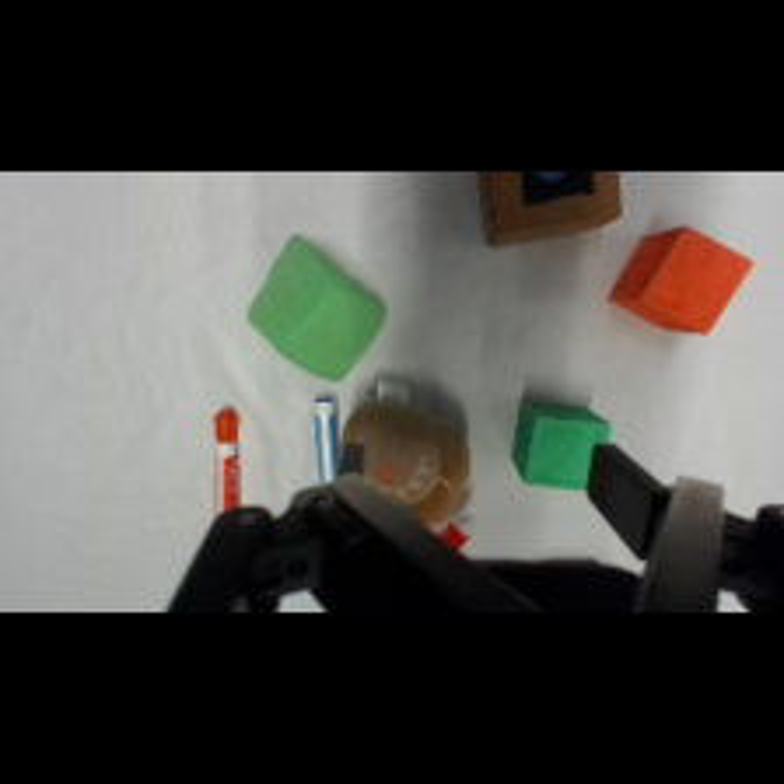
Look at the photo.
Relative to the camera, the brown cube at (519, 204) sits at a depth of 0.296 meters.
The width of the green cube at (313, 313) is 0.093 meters.
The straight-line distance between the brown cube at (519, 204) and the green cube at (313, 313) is 0.165 meters.
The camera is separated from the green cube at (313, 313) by 0.309 meters.
